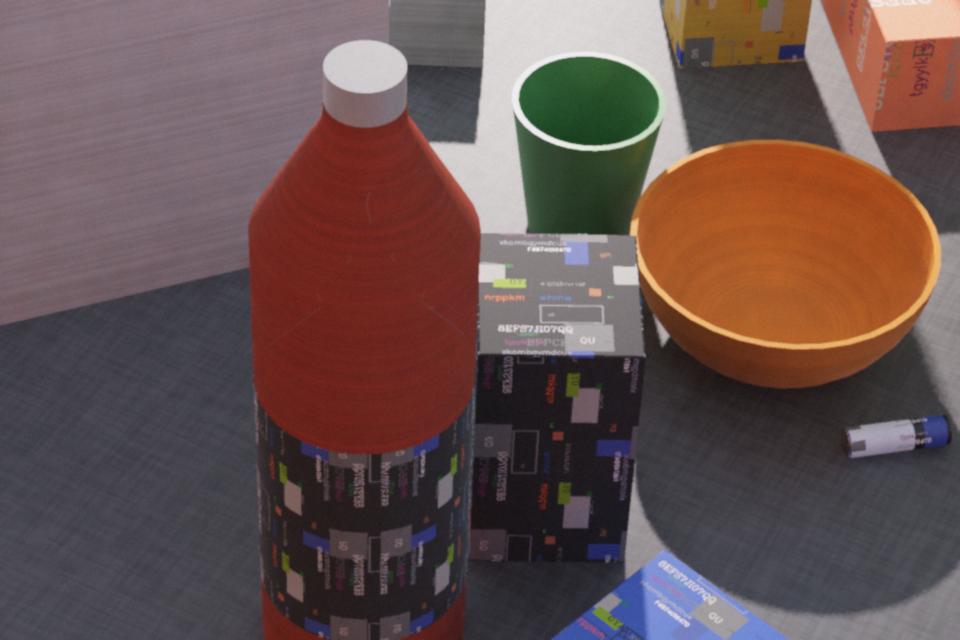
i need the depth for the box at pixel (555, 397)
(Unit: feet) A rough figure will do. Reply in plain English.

Looks like 4 ft.

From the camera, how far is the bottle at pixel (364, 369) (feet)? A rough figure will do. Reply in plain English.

The depth is 3 ft.

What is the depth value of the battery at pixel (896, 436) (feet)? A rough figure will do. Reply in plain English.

It's about 4 ft away.

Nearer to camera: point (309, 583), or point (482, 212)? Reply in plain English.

point (309, 583)

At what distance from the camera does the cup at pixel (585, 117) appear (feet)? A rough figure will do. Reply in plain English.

Maybe 4 ft.

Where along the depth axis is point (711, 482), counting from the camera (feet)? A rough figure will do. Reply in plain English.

About 4 ft.

